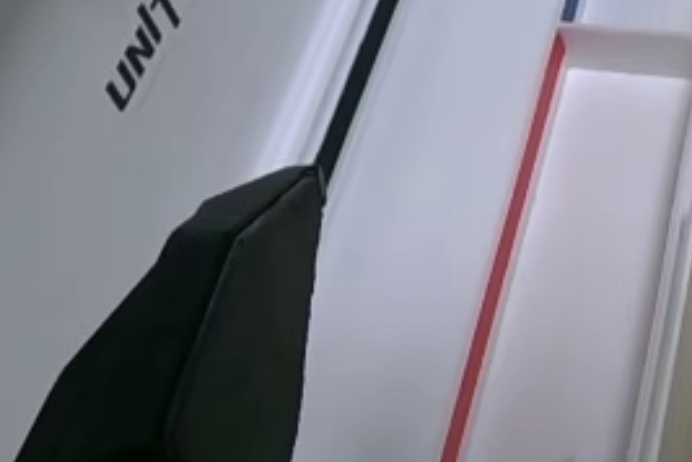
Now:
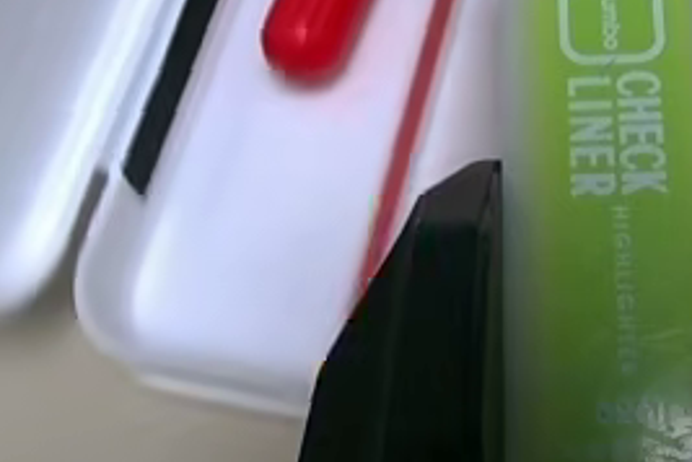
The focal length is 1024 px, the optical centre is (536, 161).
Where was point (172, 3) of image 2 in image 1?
hidden
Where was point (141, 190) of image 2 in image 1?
hidden
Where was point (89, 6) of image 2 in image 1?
hidden
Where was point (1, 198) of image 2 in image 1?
hidden
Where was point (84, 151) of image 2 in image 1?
hidden
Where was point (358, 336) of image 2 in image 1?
on the gripper
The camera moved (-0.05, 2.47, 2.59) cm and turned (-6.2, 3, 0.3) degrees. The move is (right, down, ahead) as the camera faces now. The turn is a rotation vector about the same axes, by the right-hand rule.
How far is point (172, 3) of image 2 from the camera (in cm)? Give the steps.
In image 1: hidden, so can't triangulate
Depth: about 19.1 cm
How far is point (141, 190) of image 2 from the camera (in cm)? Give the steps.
In image 1: hidden, so can't triangulate
Depth: about 18.1 cm
